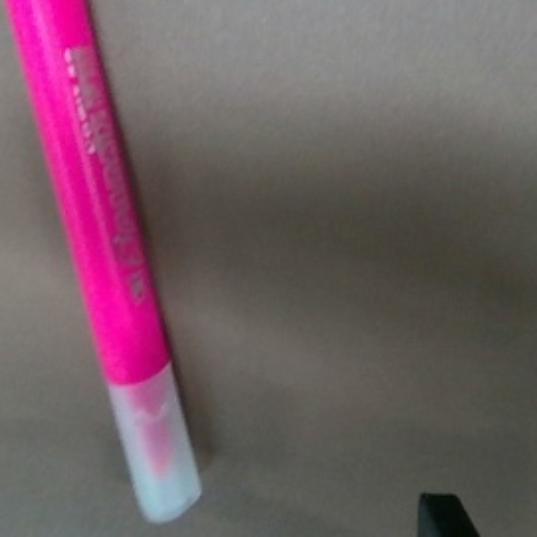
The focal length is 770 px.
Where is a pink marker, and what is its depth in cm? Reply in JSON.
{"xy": [100, 224], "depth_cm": 16.5}
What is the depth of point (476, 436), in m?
0.182
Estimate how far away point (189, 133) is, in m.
0.170
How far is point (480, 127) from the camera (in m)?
0.163
